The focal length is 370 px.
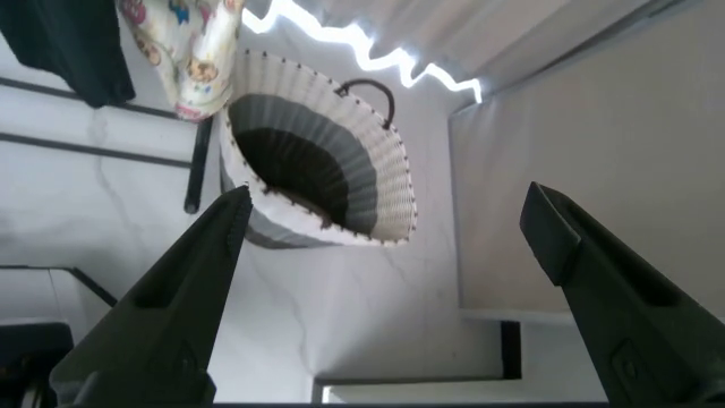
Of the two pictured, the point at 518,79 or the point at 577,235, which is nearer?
the point at 577,235

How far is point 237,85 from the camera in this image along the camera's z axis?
0.806 m

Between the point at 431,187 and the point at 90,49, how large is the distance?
1.204 meters

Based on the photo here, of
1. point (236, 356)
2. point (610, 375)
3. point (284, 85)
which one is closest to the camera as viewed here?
point (610, 375)

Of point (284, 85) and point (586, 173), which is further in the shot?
point (586, 173)

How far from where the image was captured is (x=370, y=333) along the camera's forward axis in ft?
3.956

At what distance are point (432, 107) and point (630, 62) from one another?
0.677m

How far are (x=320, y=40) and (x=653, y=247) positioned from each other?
1207 mm

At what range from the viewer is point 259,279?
1080 mm

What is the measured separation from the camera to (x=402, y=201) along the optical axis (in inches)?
34.74

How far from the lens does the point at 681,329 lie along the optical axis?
11.1 cm

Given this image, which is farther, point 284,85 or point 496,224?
point 496,224

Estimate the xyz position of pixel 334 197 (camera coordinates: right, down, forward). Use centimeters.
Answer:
(-8.1, -2.3, 112.1)

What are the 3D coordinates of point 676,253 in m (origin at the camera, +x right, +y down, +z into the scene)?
(0.769, 0.117, 0.878)

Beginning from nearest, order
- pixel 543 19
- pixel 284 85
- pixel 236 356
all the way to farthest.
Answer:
pixel 284 85
pixel 236 356
pixel 543 19

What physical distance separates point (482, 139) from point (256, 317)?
3.371 ft

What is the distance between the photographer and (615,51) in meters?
1.055

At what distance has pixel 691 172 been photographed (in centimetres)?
87.7

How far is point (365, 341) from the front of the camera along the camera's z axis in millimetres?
1192

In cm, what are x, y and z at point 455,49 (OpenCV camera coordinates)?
(36.6, -60.1, 140.1)

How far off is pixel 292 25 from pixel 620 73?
1.046 m

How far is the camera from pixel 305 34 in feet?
4.247

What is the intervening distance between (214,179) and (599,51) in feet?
4.006
